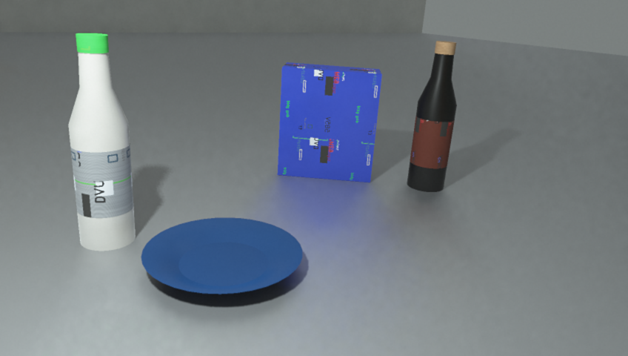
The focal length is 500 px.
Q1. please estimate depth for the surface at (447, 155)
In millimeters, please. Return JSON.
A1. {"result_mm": 802}

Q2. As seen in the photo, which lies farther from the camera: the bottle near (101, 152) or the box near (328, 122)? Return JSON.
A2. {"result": "box"}

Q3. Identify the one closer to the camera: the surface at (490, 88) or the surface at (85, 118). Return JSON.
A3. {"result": "surface at (85, 118)"}

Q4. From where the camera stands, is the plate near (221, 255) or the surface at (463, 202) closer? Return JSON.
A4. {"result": "plate near (221, 255)"}

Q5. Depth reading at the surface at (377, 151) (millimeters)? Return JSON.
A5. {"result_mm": 1009}

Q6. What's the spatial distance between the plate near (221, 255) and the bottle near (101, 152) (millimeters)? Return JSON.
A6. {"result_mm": 169}

